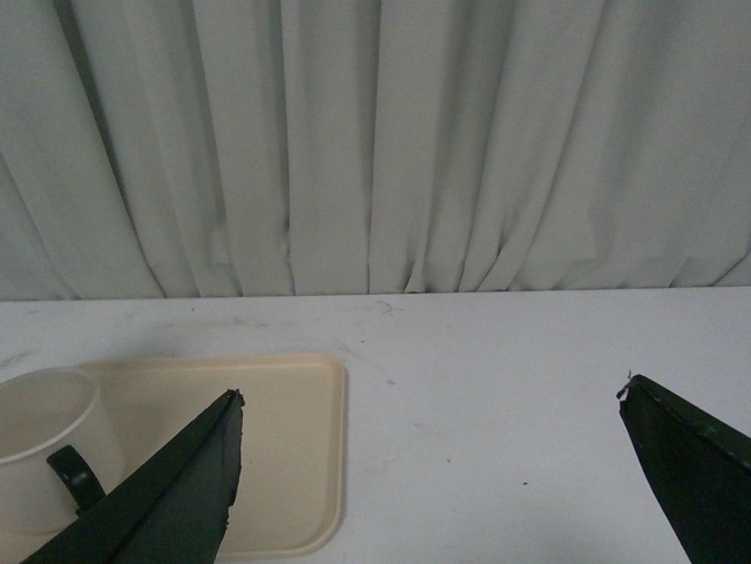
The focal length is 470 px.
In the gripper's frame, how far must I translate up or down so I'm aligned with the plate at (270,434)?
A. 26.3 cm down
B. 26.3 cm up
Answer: A. 26.3 cm down
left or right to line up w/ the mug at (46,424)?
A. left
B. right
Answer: A. left
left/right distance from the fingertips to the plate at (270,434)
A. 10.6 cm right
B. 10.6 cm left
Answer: B. 10.6 cm left
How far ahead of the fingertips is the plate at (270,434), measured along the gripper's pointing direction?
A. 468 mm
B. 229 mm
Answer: B. 229 mm
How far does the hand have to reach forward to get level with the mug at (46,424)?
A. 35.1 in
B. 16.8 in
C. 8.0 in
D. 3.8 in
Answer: C. 8.0 in
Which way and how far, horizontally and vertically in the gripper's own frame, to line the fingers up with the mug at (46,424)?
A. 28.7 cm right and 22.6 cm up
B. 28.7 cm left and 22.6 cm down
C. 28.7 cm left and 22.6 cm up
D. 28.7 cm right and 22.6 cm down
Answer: B. 28.7 cm left and 22.6 cm down
